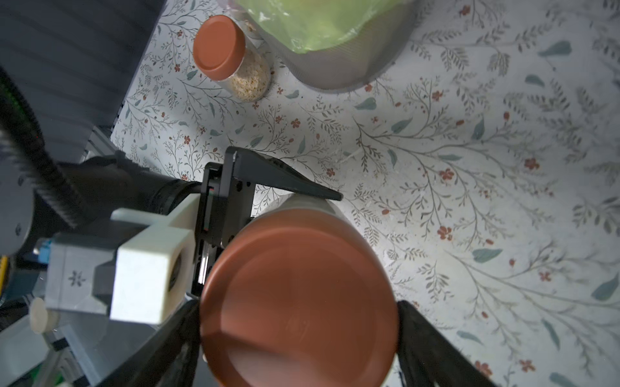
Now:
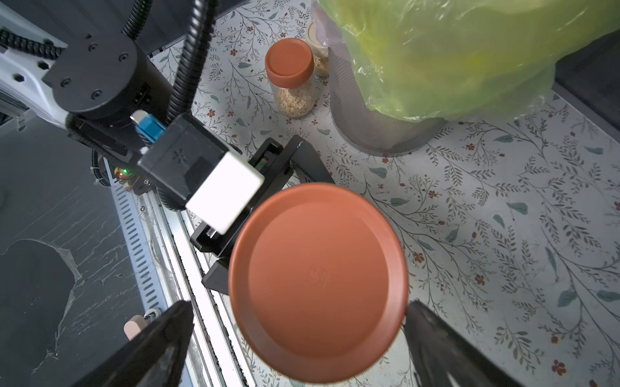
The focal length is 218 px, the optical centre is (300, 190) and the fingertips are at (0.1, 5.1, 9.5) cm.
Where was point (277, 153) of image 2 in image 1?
[219, 176]
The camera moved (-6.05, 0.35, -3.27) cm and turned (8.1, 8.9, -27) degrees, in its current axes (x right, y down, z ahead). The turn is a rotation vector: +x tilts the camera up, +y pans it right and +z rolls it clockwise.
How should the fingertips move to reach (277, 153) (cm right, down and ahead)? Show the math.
Match in image 1: (219, 176)
Lens distortion: small
With the camera's turn undone = (219, 176) rotated by (-8.1, -8.9, 27) degrees = (189, 160)
Shift in x = 189 − 277 = -88 px
Pixels from centre = 189 − 300 = -111 px
Depth = (focal length × move right − pixels from centre × move ahead) / shift = (218 × (-6.05) − (-111) × (-3.27)) / (-88) = (-1318.9 − 362.97) / (-88) = -1681.87 / (-88) = 19.1 cm
Right of the camera ≈ -2.0 cm
Down from the camera ≈ -3.0 cm
Offset = (right, down, depth) − fingertips = (-2.0, -3.0, 19.1) − (0.1, 5.1, 9.5) = (-2.1, -8.1, 9.6) cm
Would the fingertips close on that exact spot? no
